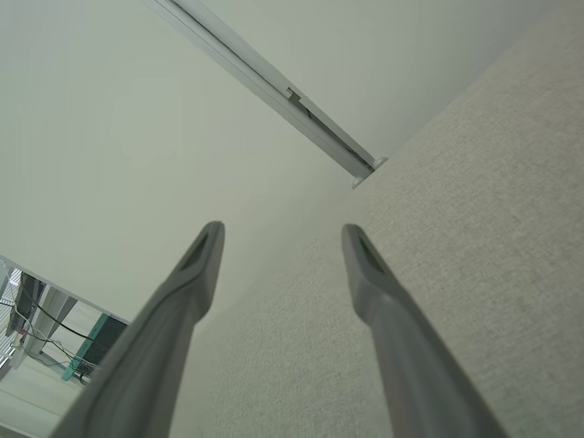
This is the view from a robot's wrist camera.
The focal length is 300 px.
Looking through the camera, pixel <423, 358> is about 6.3 centimetres away.
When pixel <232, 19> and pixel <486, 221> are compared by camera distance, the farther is pixel <232, 19>.
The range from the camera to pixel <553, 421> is 12.6 centimetres.
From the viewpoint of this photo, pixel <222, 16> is 55.3 centimetres away.
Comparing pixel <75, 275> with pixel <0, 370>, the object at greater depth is pixel <0, 370>.
